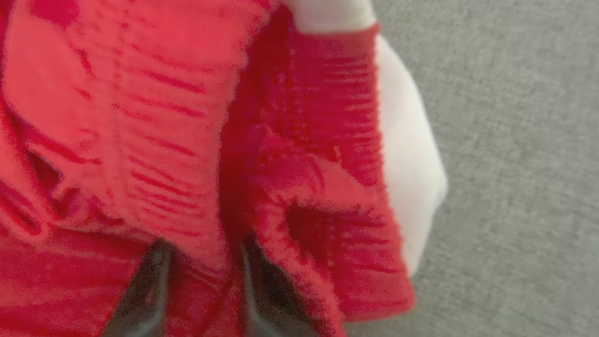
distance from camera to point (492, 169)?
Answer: approximately 10 centimeters
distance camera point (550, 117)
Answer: approximately 11 centimeters
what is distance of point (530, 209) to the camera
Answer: approximately 10 centimeters
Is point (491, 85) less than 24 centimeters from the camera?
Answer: yes
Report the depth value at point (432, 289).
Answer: approximately 9 centimeters
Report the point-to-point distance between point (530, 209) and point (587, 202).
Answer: approximately 1 centimeter
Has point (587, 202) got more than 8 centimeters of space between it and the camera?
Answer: yes
